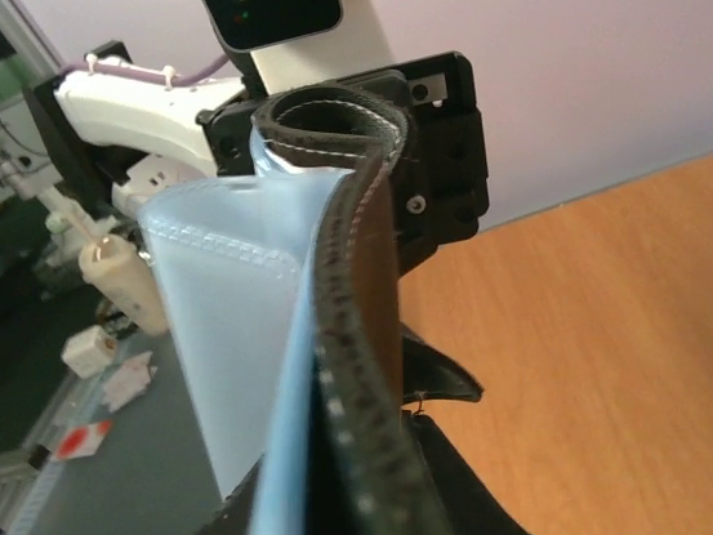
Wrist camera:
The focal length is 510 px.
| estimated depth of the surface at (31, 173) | 83.6 centimeters. |
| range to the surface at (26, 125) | 82.4 centimeters. |
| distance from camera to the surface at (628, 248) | 58.3 centimeters. |
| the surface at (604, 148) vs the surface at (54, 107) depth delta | 32.3 centimeters. |
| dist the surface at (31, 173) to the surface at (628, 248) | 90.3 centimeters. |
